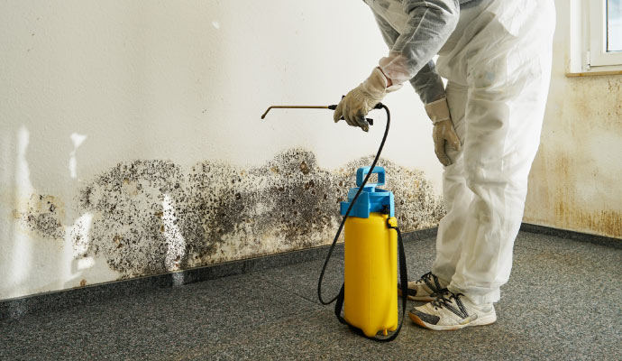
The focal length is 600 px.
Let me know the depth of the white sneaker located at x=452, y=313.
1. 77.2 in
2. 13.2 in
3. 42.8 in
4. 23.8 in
1

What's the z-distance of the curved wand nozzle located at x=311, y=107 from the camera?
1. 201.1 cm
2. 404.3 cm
1

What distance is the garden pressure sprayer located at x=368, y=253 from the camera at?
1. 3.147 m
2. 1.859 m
2

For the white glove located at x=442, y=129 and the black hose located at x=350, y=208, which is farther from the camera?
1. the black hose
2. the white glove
2

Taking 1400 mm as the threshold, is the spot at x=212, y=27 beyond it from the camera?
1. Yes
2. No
1

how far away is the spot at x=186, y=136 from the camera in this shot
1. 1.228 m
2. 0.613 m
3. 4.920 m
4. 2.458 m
4

